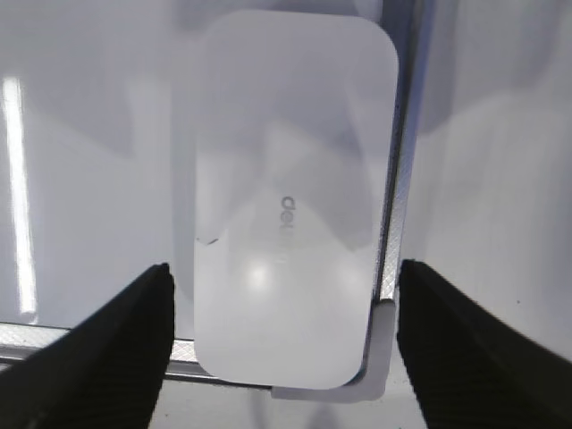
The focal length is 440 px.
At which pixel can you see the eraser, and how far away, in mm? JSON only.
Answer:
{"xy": [290, 206], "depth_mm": 144}

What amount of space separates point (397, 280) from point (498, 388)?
0.108 meters

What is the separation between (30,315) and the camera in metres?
0.198

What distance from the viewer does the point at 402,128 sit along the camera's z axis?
170 millimetres

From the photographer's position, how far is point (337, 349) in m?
0.160

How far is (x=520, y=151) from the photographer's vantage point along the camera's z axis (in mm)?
176

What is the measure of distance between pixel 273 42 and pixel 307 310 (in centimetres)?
9.1

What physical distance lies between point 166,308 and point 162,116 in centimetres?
9.0

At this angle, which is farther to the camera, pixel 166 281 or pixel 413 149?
pixel 413 149

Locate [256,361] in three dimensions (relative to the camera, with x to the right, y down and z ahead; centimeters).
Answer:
(-1.1, 6.0, 16.2)

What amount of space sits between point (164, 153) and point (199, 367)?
92 millimetres

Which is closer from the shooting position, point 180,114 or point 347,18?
point 347,18

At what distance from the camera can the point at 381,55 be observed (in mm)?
136

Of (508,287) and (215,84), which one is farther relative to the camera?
(508,287)

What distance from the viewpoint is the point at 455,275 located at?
0.191 meters

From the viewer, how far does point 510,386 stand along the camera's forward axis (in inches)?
2.63

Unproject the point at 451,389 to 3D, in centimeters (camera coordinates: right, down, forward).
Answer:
(3.3, 3.8, 8.9)

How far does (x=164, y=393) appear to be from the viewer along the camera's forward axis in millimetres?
213
